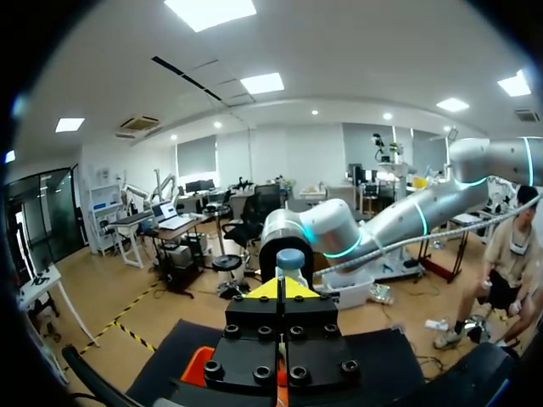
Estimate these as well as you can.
How far is pixel 142,318 from pixel 241,101 in metres? 3.71 m
Measure pixel 159,121 to pixel 130,253, straight line. Measure in metres. 2.84 m
How far into the scene is pixel 237,275, counting from the camera in metres? 2.01 m
i need the depth for pixel 370,88
Measure in metres. 2.28 m
I wonder if pixel 142,318 is further away from the camera than pixel 159,121. (yes/no) No
Find the distance between pixel 237,275 and pixel 139,118. Measure in metres. 3.41 m
Guess how far pixel 241,101 is from the lens. Measure in metres. 2.94 m
